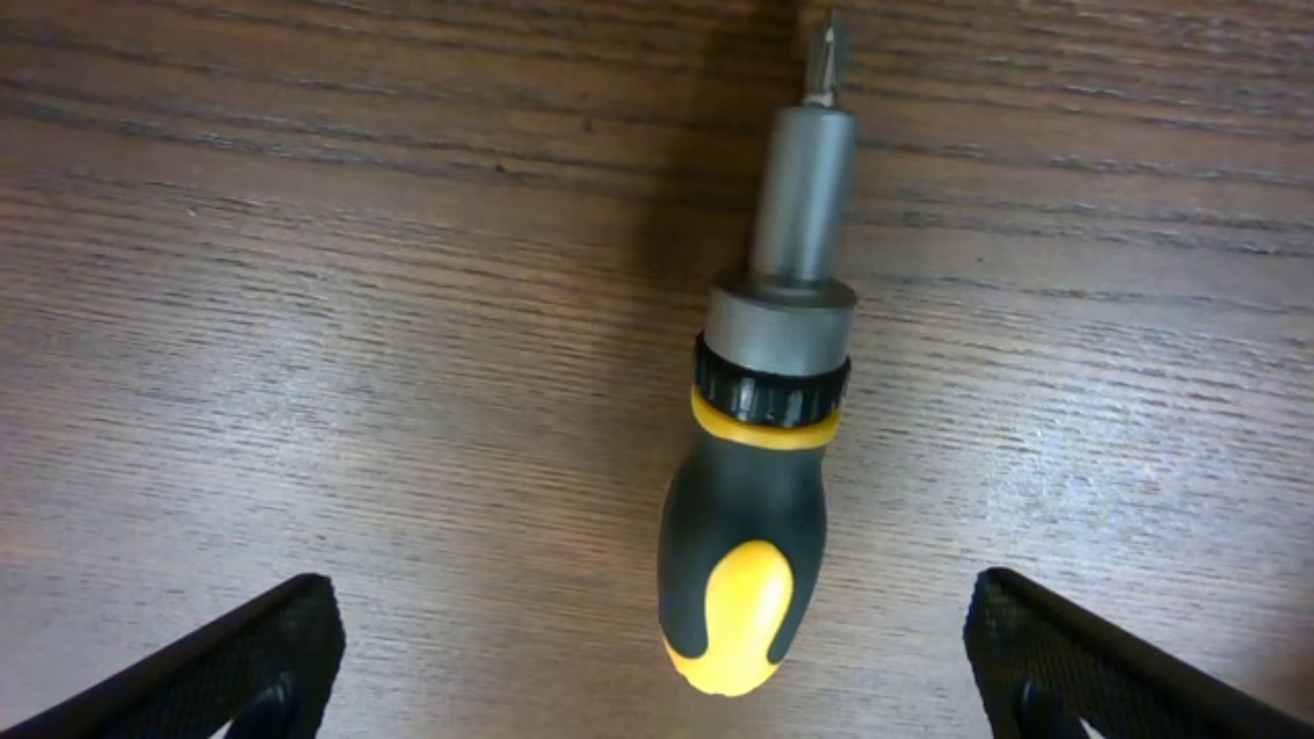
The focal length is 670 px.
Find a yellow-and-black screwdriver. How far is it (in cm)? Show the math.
Pixel: (742, 545)
Endpoints: (696, 342), (848, 364)
Apparent size = √((848 − 696)² + (364 − 342)²) = 154 px
True size ≈ 2.3 cm
Depth = focal length × true size ÷ apparent size = 670 × 2.3 ÷ 154 = 10.0 cm
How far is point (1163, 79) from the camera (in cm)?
9.4
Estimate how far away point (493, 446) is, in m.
0.136
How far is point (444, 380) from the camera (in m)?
0.128
